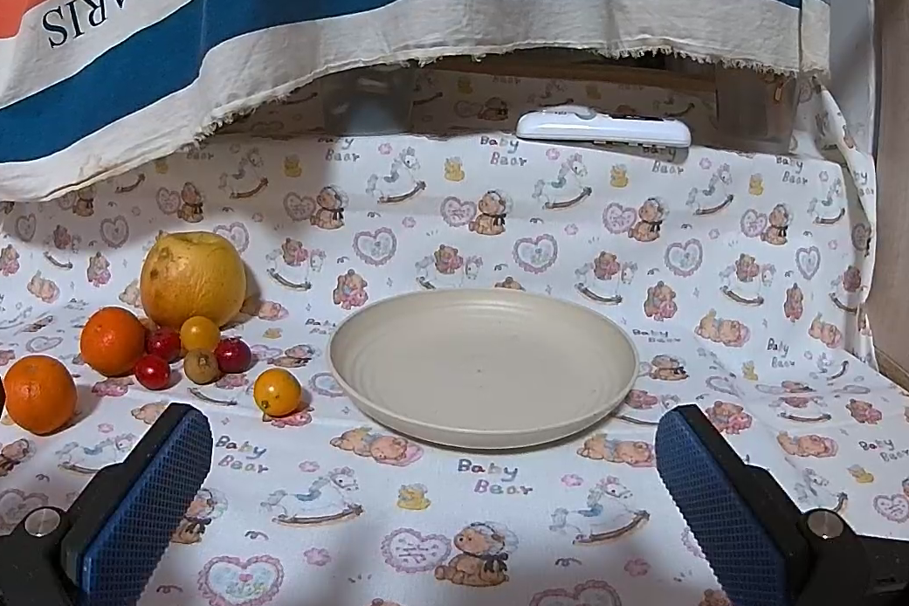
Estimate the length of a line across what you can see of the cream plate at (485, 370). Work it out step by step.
Real size ≈ 18.5 cm
Edge pixels: (333, 373), (637, 365)
Size in pixels = √((637 − 333)² + (373 − 365)²) = 304 px
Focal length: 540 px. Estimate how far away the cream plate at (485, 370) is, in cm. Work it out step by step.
Distance from the camera = focal length × real size / size in pixels = 540 × 18.5 / 304 = 32.9 cm
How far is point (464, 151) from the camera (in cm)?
41.6
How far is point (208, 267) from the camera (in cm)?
37.9
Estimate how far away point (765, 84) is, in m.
0.386
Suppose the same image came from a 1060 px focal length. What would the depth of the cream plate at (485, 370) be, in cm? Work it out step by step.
Distance from the camera = focal length × real size / size in pixels = 1060 × 18.5 / 304 = 64.5 cm
